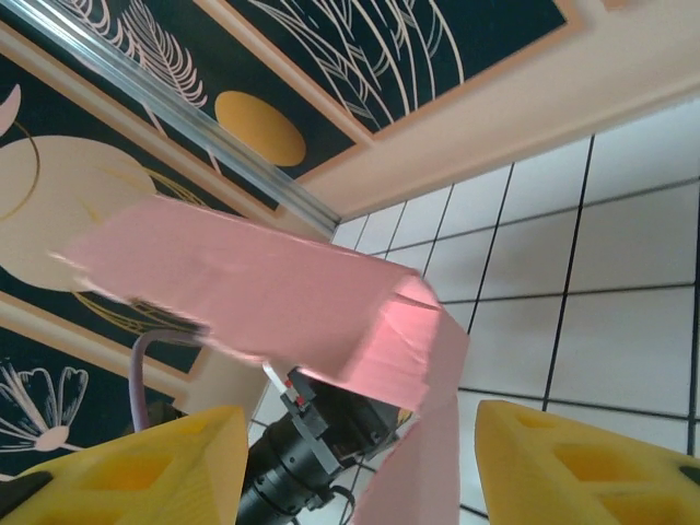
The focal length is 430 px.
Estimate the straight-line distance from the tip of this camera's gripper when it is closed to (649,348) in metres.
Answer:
0.315

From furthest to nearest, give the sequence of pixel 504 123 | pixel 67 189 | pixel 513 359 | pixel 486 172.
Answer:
pixel 67 189 → pixel 486 172 → pixel 504 123 → pixel 513 359

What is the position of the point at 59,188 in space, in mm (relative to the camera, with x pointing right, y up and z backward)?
(-455, 123, -672)

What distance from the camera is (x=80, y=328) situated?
26.16 inches

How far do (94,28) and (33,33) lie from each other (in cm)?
9.0

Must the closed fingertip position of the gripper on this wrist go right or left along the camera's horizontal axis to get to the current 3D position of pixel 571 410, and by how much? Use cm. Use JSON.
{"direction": "right", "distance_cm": 17.2}

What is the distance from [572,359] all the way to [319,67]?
0.474m

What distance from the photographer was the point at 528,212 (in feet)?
1.590

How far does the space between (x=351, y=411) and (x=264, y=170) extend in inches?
26.13

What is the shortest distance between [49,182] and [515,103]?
0.686 metres

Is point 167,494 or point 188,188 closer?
point 167,494

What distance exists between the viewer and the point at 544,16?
419 millimetres

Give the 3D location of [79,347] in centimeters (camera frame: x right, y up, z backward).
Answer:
(-41.7, -12.4, -66.0)

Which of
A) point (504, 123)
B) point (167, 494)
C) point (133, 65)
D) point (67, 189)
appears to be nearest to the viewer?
point (167, 494)

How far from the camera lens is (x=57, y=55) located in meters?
0.687

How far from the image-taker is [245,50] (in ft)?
1.999

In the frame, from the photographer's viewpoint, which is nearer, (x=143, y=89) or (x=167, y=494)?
(x=167, y=494)

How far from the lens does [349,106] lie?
0.631 metres

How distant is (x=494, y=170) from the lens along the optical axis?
1.886ft

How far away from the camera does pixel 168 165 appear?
0.771 m

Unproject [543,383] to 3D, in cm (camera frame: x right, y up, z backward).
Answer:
(16.5, -9.9, -36.6)

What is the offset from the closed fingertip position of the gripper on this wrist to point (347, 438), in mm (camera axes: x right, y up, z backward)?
(-4, -71, -172)

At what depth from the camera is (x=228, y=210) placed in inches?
32.44

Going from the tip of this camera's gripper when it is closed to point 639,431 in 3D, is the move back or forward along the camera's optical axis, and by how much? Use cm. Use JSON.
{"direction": "forward", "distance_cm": 20.2}

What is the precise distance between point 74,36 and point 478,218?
695 mm

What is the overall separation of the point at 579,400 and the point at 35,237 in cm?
73.9

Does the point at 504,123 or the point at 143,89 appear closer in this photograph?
the point at 504,123
